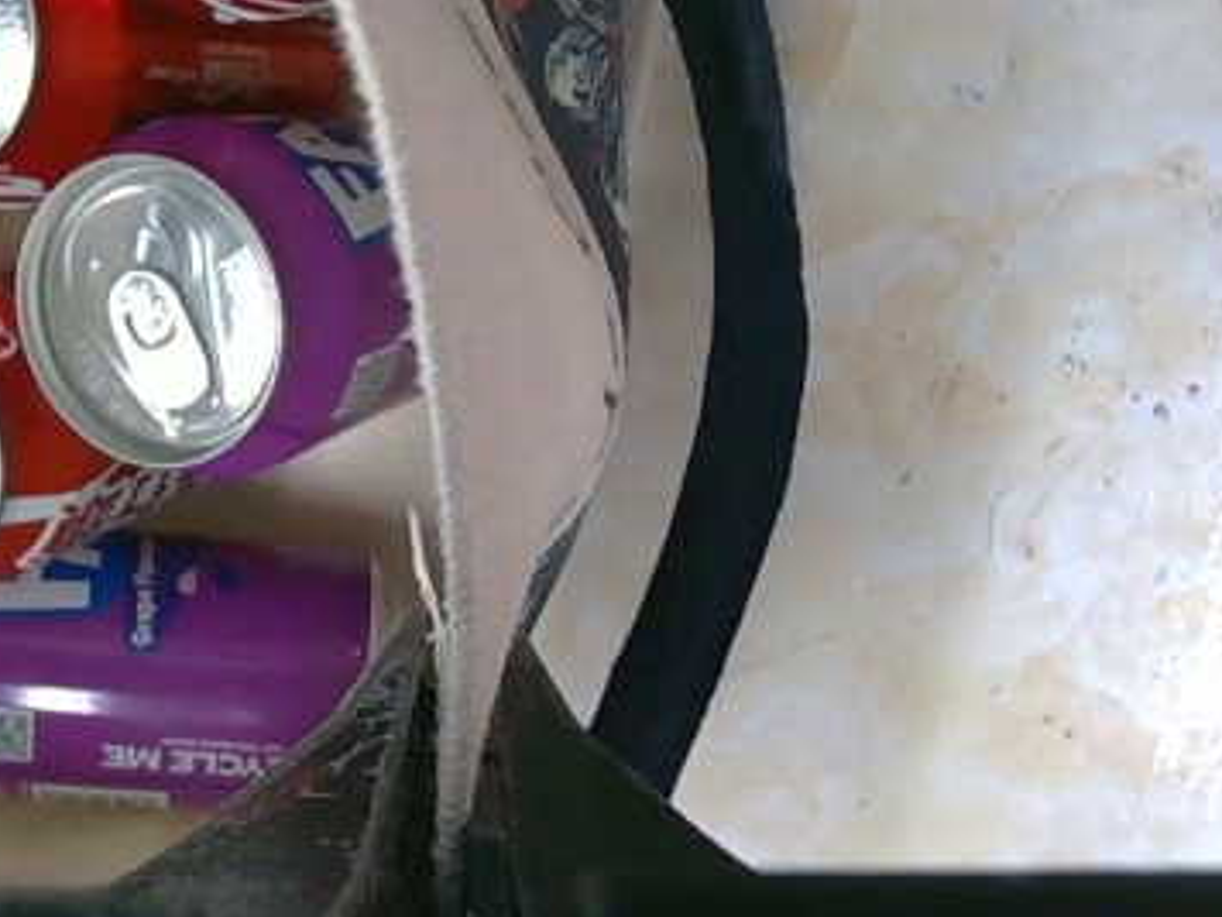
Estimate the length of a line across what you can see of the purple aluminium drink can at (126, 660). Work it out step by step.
Physical size ≈ 5.8 cm
Opposite edges: (116, 799), (136, 539)
Size in pixels = √((136 - 116)² + (799 - 539)²) = 261 px
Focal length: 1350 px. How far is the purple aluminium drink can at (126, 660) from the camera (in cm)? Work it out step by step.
Depth = focal length × physical size / size in pixels = 1350 × 5.8 / 261 = 30.0 cm
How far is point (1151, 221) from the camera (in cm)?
27.3
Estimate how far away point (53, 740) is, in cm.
29.4
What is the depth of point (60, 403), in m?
0.241
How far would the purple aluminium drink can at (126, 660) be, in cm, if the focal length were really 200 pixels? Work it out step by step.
Depth = focal length × physical size / size in pixels = 200 × 5.8 / 261 = 4.4 cm
